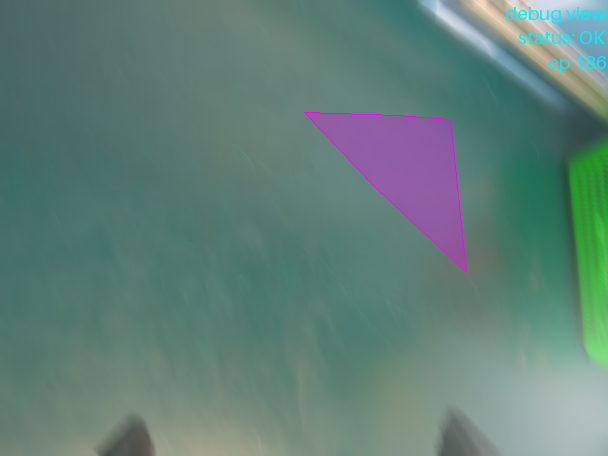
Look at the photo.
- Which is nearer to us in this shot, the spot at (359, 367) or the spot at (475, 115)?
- The spot at (359, 367).
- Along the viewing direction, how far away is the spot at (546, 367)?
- Roughly 51.1cm.
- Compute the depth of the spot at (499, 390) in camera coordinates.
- Roughly 44.5cm.
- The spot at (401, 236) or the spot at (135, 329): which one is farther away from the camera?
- The spot at (401, 236).
